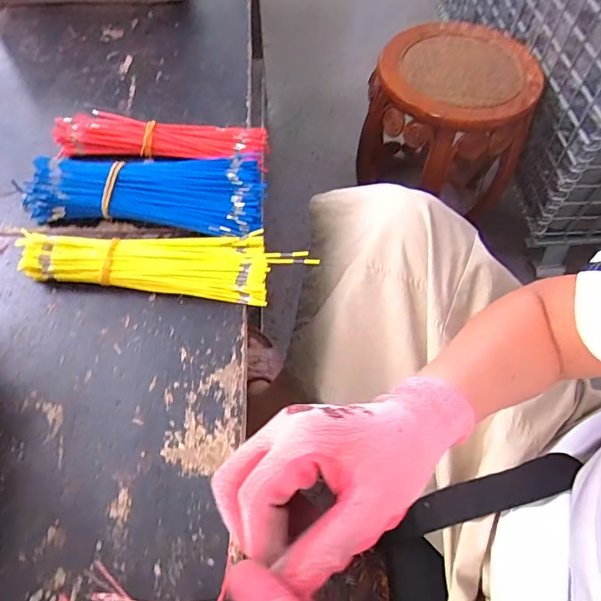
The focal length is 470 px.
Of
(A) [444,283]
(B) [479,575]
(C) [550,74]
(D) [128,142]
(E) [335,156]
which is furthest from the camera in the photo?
(E) [335,156]

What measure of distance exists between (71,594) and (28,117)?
0.530m

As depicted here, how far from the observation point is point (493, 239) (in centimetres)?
114.4

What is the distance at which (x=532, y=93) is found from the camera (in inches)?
36.52

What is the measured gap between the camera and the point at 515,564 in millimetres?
401

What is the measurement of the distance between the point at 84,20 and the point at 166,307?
0.504m

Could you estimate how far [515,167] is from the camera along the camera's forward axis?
1.063m

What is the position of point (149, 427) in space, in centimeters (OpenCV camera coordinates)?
(-12.8, 10.7, 40.2)

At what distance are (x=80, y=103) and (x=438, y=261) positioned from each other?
48.7cm

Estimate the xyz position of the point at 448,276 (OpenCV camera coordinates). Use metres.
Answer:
(0.154, -0.025, 0.493)

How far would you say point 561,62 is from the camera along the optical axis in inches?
34.95

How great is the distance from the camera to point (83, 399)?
41.5 cm

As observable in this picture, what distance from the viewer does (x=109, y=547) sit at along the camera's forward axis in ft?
1.170

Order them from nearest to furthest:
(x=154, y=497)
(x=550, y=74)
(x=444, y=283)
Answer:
1. (x=154, y=497)
2. (x=444, y=283)
3. (x=550, y=74)

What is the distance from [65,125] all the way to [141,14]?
261 mm

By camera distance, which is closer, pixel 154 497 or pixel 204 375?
pixel 154 497

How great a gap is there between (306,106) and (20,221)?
3.536 feet

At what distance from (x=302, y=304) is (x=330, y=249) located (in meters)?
0.089

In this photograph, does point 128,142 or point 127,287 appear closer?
point 127,287

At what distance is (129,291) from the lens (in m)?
0.465

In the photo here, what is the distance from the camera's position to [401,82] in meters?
0.899

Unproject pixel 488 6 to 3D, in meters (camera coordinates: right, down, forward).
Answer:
(0.456, -0.712, 1.146)
